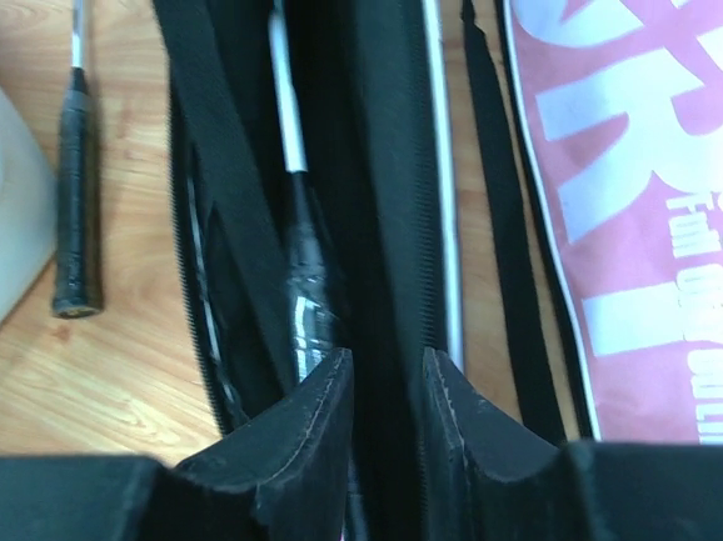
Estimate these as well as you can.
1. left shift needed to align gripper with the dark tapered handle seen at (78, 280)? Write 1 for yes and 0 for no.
1
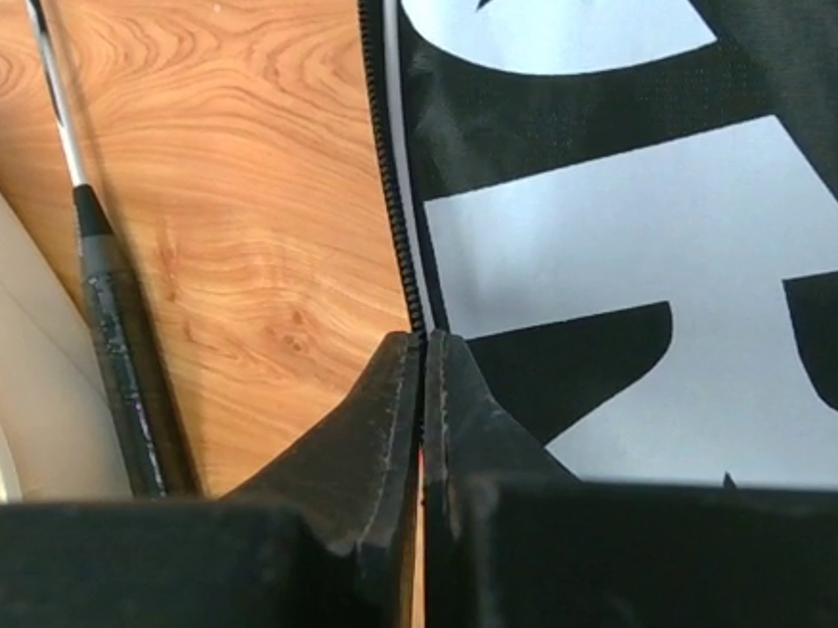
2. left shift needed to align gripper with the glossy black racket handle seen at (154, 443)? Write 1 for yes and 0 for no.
1
